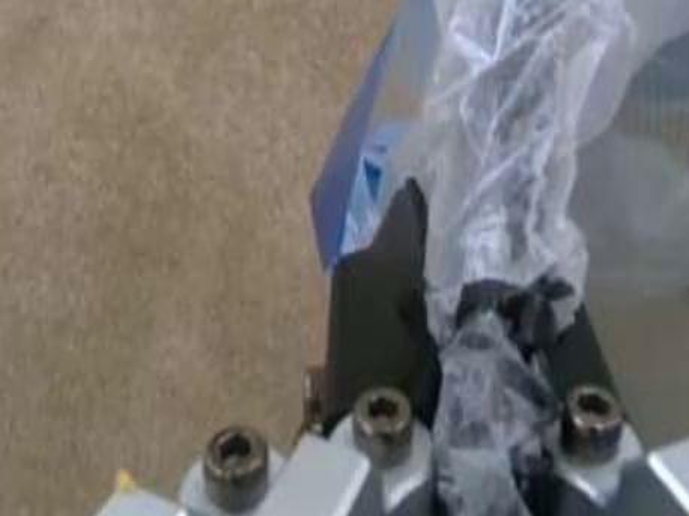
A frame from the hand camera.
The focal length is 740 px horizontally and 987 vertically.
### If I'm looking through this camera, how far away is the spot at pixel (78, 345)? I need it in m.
roughly 0.444 m

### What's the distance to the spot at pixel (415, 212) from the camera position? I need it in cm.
roughly 13.1 cm

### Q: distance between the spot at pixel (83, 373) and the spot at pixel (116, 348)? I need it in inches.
roughly 0.9 in

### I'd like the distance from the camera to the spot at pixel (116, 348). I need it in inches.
roughly 17.7 in

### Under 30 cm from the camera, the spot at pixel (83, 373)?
no

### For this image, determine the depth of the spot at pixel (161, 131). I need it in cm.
roughly 52.7 cm

